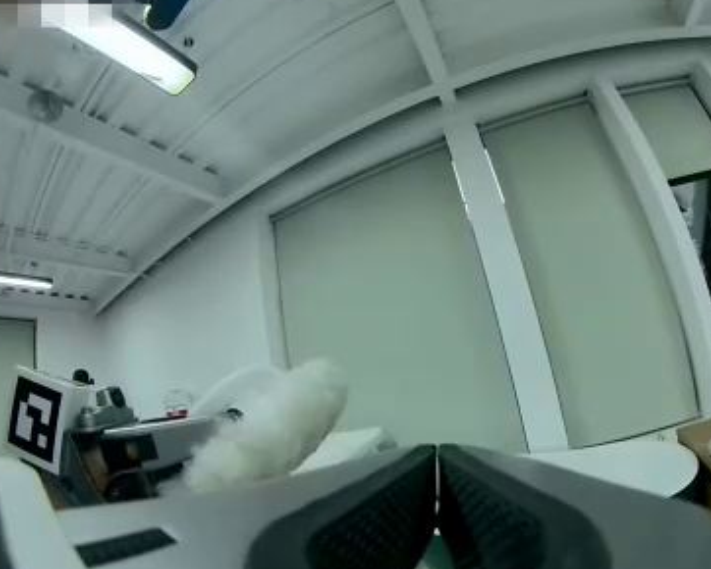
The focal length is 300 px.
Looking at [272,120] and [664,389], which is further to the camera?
[272,120]

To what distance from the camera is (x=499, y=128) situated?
1.599 metres

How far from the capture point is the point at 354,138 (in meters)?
1.940

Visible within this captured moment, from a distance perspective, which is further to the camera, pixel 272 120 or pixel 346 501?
pixel 272 120

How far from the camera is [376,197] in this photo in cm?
197.3

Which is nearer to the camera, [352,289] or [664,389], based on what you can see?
[664,389]

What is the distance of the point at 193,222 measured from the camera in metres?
2.511

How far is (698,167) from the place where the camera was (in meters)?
0.920

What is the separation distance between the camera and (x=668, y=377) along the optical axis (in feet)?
3.047

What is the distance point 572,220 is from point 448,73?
3.629ft

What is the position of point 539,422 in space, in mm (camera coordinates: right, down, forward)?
(843, 679, 1150)

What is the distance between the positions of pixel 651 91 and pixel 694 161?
57.5cm

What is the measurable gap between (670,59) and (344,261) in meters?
2.522

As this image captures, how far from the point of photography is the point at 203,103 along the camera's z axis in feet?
5.348

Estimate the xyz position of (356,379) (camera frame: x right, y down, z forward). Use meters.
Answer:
(-0.008, 0.598, 1.853)

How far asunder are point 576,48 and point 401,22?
998 millimetres

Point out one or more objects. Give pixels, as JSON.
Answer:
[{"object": "duster", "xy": [264, 418]}]

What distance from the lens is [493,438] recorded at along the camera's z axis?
1.373 metres
